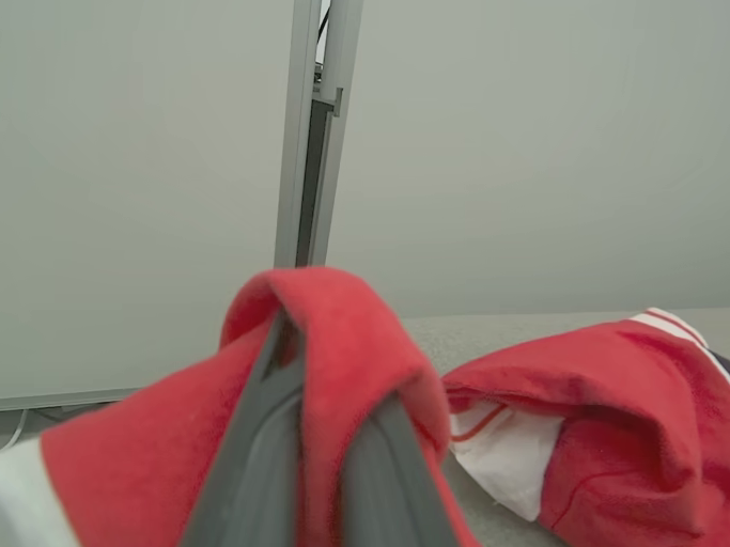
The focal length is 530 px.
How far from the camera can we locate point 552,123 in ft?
2.410

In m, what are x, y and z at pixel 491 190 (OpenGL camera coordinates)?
(0.176, 0.117, -0.755)

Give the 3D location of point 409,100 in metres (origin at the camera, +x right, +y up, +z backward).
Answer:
(0.054, 0.214, -0.654)

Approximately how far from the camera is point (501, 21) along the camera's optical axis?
2.115ft

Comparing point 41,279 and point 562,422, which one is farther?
point 41,279

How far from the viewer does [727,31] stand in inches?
29.77

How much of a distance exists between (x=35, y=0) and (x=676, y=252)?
100.2 centimetres

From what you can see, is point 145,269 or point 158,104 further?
point 145,269

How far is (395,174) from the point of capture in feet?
2.283

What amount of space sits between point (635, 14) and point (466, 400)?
0.662 m

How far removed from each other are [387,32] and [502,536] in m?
0.539

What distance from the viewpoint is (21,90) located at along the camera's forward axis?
504mm

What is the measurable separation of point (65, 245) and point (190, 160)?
0.588 ft

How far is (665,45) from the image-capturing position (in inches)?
28.94

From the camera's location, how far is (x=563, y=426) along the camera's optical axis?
0.818 ft

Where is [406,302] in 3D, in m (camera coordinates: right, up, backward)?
(0.060, -0.045, -0.798)

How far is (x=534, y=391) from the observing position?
231mm

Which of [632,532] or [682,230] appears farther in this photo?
[682,230]

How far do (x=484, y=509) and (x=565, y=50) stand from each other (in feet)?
2.033

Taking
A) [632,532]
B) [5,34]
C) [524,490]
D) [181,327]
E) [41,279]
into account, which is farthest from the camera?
[181,327]

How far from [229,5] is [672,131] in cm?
66.5

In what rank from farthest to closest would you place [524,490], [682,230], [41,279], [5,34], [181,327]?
[682,230] > [181,327] > [41,279] > [5,34] > [524,490]

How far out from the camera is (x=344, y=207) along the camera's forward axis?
0.694m
